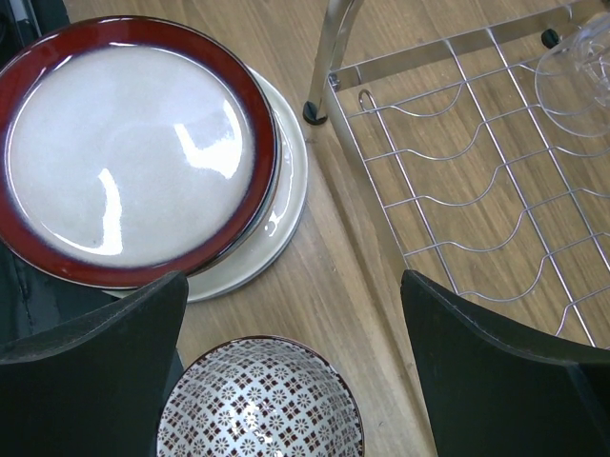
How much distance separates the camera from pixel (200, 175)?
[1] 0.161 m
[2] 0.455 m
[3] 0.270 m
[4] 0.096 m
[3] 0.270 m
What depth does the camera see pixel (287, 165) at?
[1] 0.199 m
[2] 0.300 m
[2] 0.300 m
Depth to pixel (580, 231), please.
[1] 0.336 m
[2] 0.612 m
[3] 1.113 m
[1] 0.336 m
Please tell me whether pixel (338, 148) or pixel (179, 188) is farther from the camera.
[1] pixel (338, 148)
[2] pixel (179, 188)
[1] pixel (338, 148)
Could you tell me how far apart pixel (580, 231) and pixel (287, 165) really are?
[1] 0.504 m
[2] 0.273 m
[2] 0.273 m
